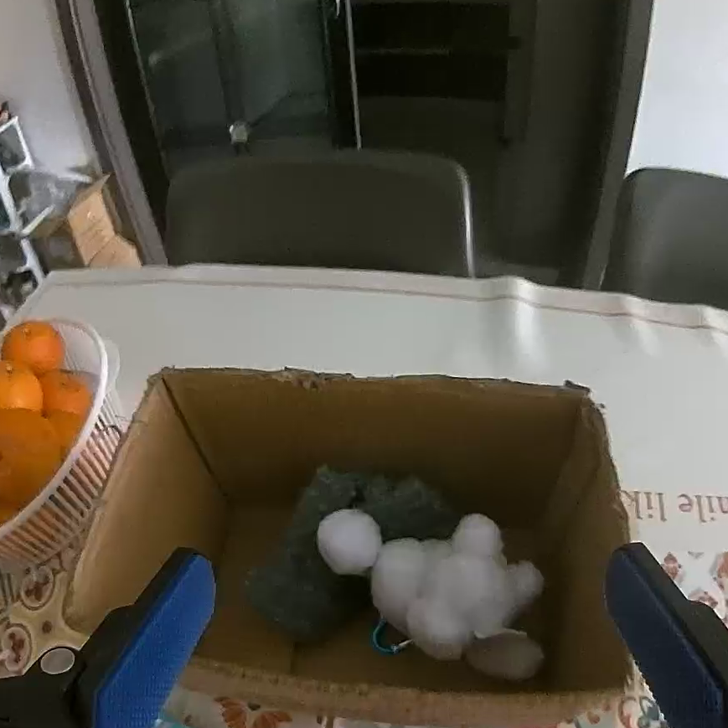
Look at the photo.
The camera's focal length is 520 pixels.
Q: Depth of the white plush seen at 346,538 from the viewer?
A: approx. 26.3 centimeters
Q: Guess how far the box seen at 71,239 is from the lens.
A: approx. 133.6 centimeters
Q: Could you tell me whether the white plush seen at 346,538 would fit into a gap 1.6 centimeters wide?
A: no
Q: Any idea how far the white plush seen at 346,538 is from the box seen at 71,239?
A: approx. 161.3 centimeters
